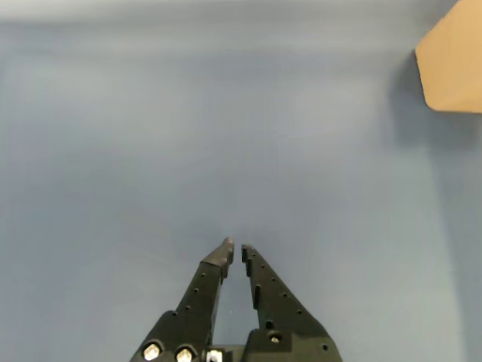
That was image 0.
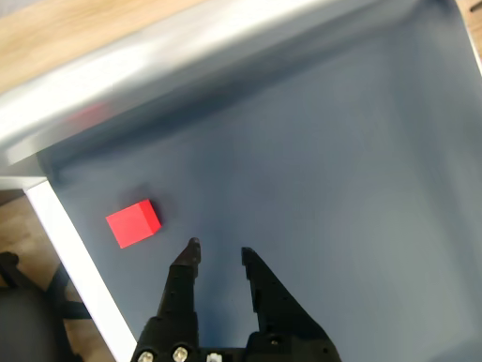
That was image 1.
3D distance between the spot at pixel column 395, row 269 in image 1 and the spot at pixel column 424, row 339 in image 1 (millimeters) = 87
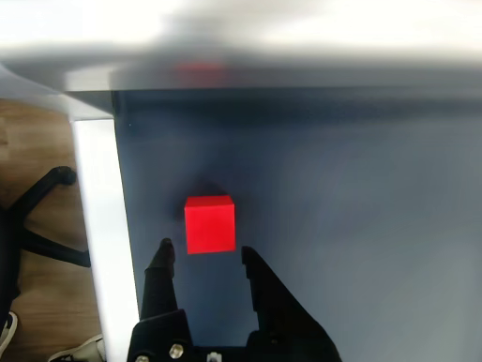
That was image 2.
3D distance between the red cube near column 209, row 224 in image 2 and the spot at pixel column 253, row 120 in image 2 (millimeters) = 88
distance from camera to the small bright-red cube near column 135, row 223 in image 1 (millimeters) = 184
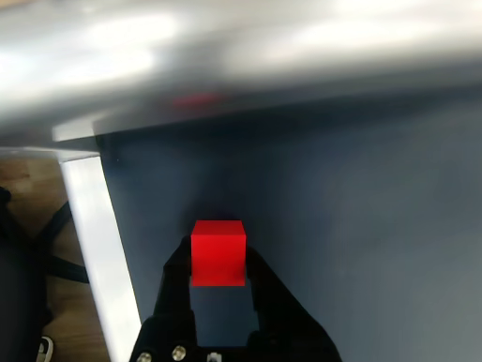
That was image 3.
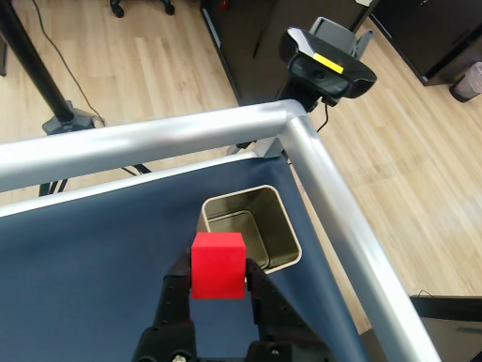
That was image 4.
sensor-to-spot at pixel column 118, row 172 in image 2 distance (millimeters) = 168
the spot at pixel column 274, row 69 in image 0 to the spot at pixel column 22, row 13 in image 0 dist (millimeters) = 297
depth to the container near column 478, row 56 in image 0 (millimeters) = 195
